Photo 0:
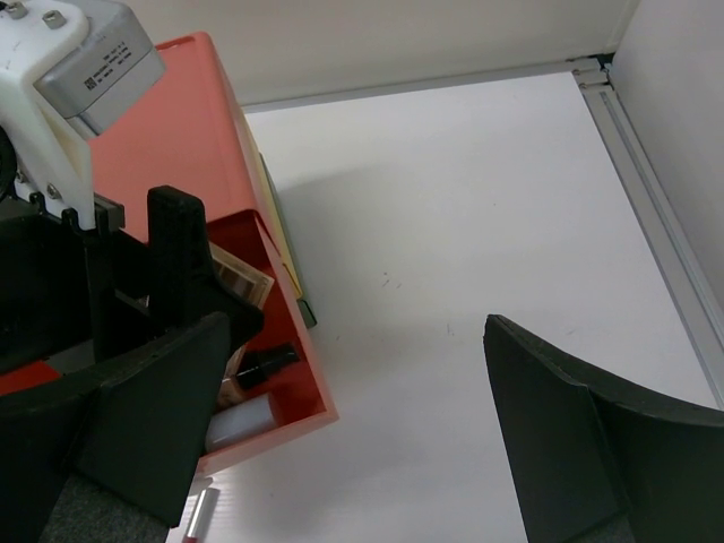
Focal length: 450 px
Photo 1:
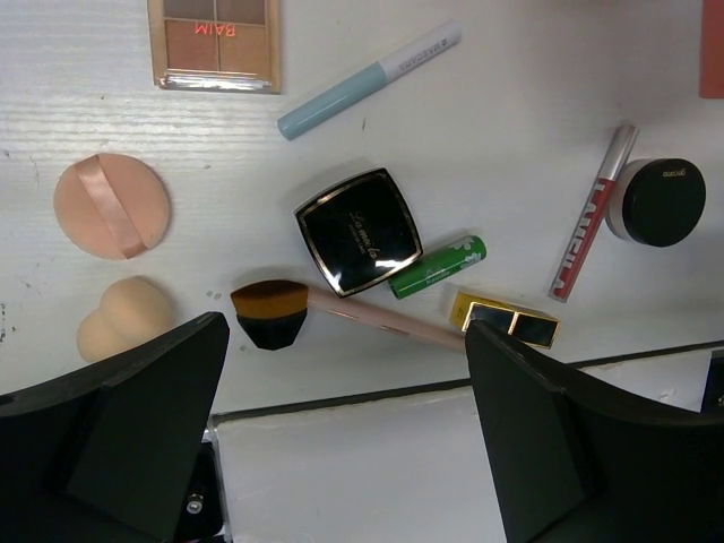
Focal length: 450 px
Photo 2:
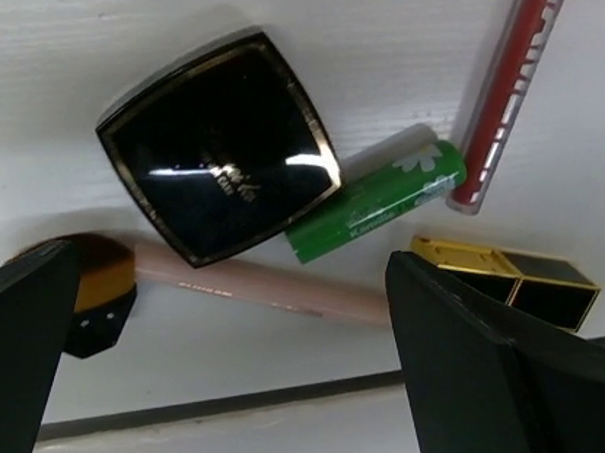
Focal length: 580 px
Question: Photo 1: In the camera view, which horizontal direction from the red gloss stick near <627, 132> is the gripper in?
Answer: Left.

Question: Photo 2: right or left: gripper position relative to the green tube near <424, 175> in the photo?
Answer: Left.

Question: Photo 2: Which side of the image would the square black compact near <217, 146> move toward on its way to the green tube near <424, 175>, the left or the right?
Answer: Right.

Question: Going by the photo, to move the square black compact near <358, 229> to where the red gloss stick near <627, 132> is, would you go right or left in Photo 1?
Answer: Right.

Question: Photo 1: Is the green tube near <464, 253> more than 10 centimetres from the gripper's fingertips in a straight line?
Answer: Yes.

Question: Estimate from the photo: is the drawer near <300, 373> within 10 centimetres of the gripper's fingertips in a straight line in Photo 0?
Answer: No.

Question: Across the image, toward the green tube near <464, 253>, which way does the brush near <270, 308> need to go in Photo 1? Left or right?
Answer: Right.

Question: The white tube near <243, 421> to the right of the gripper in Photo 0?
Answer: No.

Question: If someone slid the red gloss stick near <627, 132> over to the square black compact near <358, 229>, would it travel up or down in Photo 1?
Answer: Down.

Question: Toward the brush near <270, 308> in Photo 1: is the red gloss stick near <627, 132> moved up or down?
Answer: Down.

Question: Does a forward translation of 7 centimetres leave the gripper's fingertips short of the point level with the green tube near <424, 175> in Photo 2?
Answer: No.

